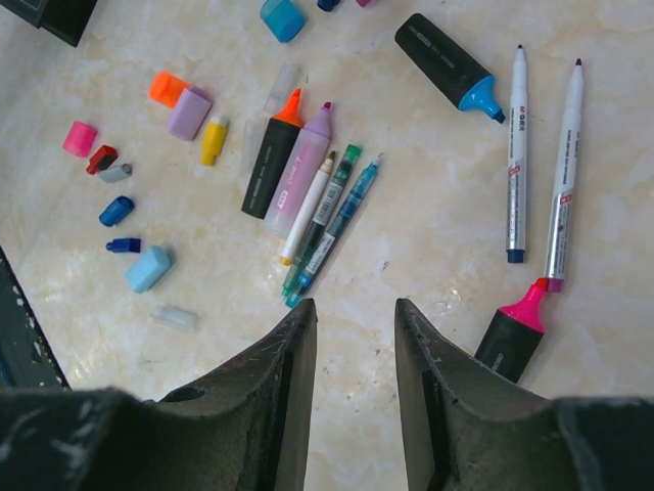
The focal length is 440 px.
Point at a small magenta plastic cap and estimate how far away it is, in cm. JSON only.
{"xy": [83, 133], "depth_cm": 43.3}
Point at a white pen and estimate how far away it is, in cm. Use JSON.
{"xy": [570, 125], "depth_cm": 24.7}
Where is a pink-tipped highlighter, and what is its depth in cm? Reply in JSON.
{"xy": [513, 335], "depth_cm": 23.9}
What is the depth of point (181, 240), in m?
0.37
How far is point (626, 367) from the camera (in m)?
0.23
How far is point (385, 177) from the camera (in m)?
0.30
